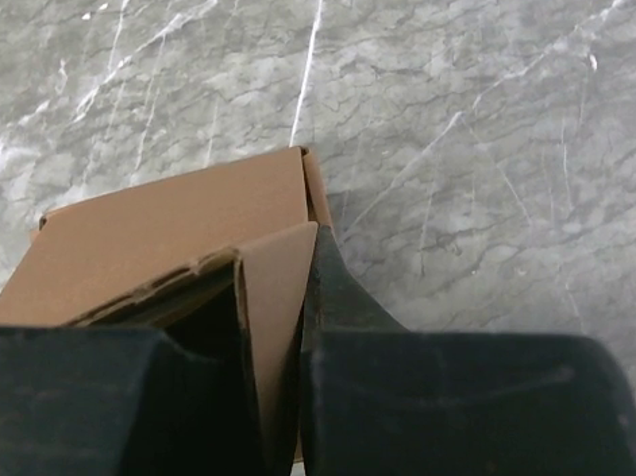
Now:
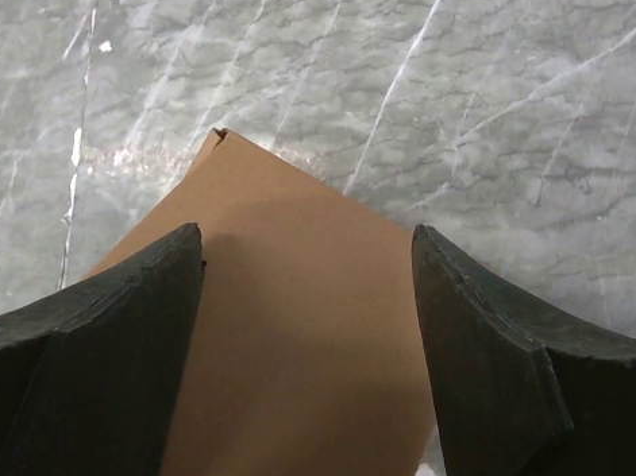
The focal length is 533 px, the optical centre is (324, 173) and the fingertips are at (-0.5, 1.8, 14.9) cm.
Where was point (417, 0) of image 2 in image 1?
[279, 124]
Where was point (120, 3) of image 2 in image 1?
out of view
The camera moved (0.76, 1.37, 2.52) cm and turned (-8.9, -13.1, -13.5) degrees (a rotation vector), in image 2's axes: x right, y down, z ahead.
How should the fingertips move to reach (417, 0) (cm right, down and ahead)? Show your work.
Same point in image 1: (279, 124)
Lens distortion: small
Corrected for the turn = (279, 124) rotated by (8.9, 13.1, 13.5) degrees = (424, 43)
Parallax in y = 43 - 0 = 43 px
Pixels from centre = 43 - 173 = -130 px
Depth = (focal length · move down - pixels from centre · move ahead) / parallax = (533 · 1.37 - (-130) · 2.52) / 43 = (730.21 - (-327.6)) / 43 = 1057.81 / 43 = 24.6 cm
Right of the camera = (x - centre x) · depth / focal length = (417 - 324) · 24.6 / 533 = 4.3 cm
Down from the camera = (y - centre y) · depth / focal length = (0 - 173) · 24.6 / 533 = -8.0 cm
From the fingertips = (right, down, depth) - fingertips = (4.3, -8.0, 24.6) - (-0.5, 1.8, 14.9) = (4.8, -9.8, 9.7) cm
Between the fingers? no
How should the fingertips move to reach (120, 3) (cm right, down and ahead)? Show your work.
Same point in image 1: out of view, so can't triangulate
Depth ≈ 26.4 cm
Right of the camera = (x - centre x) · depth / focal length = (120 - 324) · 26.4 / 533 = -10.1 cm
Down from the camera = (y - centre y) · depth / focal length = (3 - 173) · 26.4 / 533 = -8.4 cm
From the fingertips = (right, down, depth) - fingertips = (-10.1, -8.4, 26.4) - (-0.5, 1.8, 14.9) = (-9.6, -10.2, 11.5) cm
Between the fingers? no
